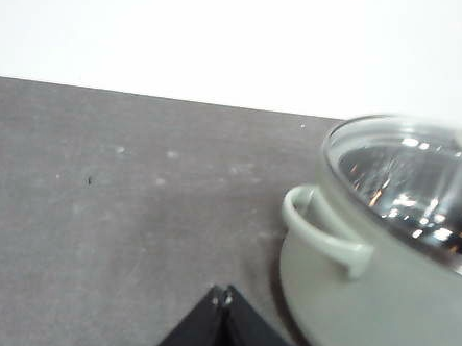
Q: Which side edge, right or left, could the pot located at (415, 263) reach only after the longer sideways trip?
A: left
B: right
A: A: left
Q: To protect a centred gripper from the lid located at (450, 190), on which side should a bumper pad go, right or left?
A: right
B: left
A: A: right
